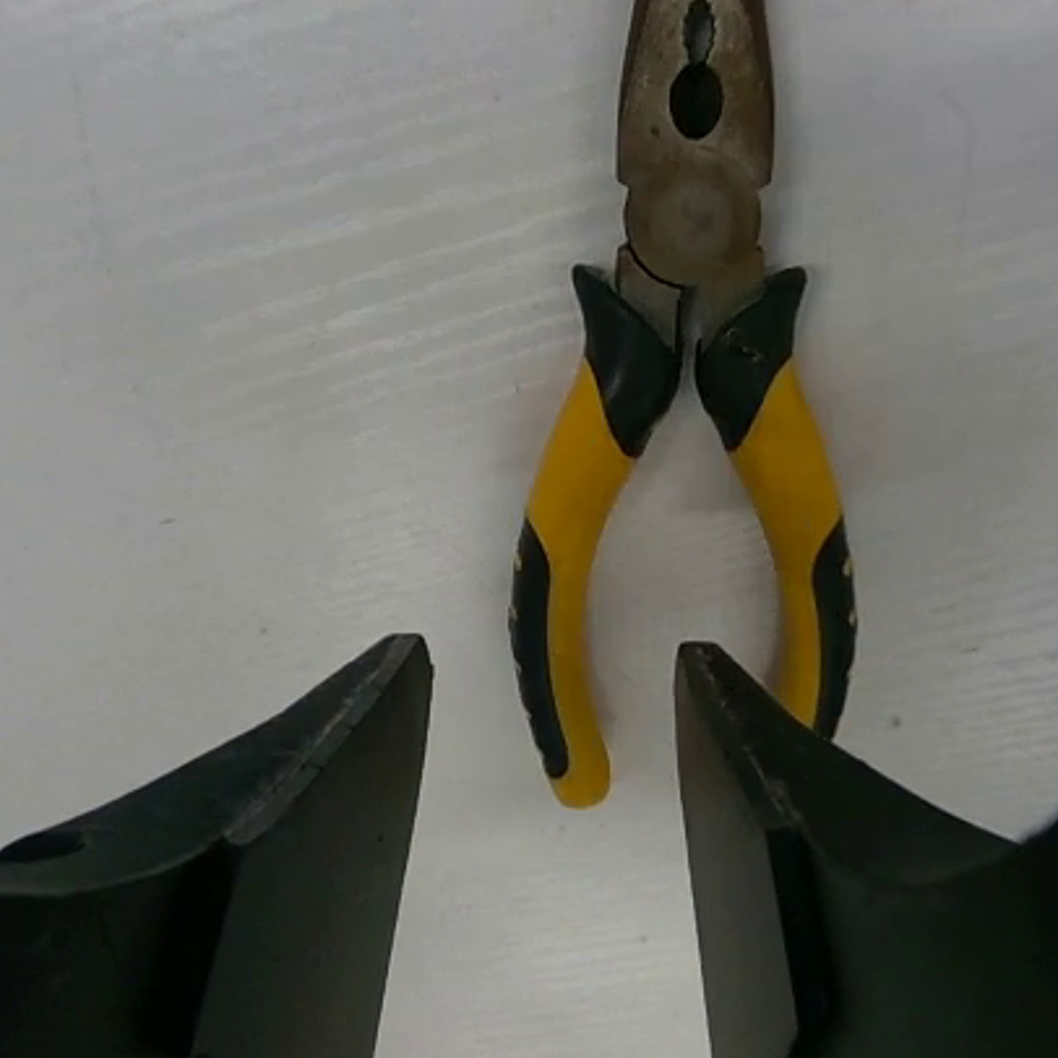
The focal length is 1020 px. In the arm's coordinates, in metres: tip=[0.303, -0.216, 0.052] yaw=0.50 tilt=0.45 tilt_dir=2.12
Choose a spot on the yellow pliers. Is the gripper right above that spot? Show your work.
Yellow pliers: at (697, 105)
Where the gripper would land: (556, 603)
Error right in the picture ~ 0.019 m
Error up in the picture ~ 0.074 m
Picture right, in the arm's axes = (cos(yaw), sin(yaw)) = (cos(0.50), sin(0.50)) = (0.878, 0.479)
Picture up, in the arm's axes = (-sin(yaw), cos(yaw)) = (-0.479, 0.878)
Move = error right * picture right + error up * picture up = 0.019 * (0.878, 0.479) + 0.074 * (-0.479, 0.878) = (-0.019, 0.074) m
New position = tip + move = (0.303, -0.216) + (-0.019, 0.074) = (0.284, -0.142) m
Length of the move = sqrt((-0.019)**2 + 0.074**2) = 0.076 m
Lined up (within 0.02 m)? 0.076 >= 0.02, so no
